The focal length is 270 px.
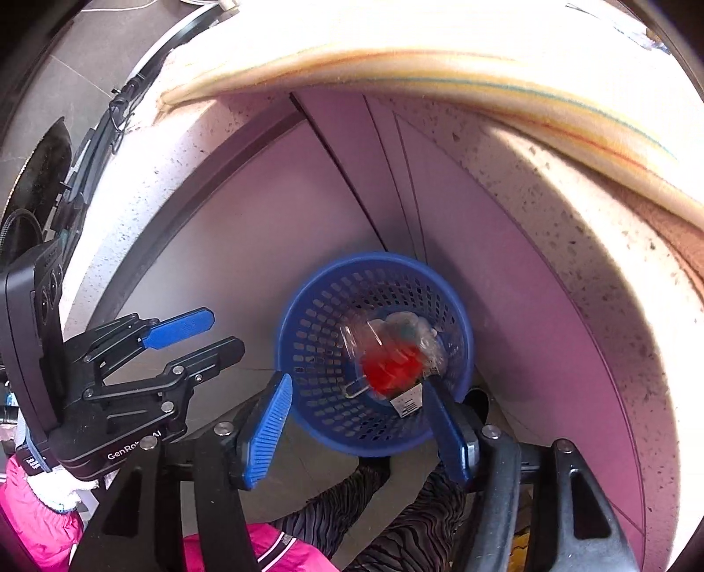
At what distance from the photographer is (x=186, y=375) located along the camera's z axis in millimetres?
112

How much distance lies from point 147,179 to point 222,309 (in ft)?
0.71

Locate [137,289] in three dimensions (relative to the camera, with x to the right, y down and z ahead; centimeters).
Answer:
(-22.2, -1.5, 21.1)

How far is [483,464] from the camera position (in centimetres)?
6.2

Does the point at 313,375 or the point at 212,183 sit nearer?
the point at 212,183

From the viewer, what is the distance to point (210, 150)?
0.458ft

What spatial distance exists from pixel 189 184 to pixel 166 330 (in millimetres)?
108

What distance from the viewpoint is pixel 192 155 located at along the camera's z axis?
5.28 inches

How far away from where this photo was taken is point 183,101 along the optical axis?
12.7cm

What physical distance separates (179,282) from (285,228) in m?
0.13

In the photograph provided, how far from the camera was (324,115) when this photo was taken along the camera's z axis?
0.17 metres

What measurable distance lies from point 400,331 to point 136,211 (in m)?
0.38

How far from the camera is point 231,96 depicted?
11.1 cm

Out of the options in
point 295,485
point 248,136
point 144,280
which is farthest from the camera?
point 295,485

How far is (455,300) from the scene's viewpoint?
256 millimetres

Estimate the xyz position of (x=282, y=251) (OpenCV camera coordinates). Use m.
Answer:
(-0.080, -0.058, 0.294)

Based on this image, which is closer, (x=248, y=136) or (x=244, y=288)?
(x=248, y=136)

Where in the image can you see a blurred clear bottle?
(387, 339)
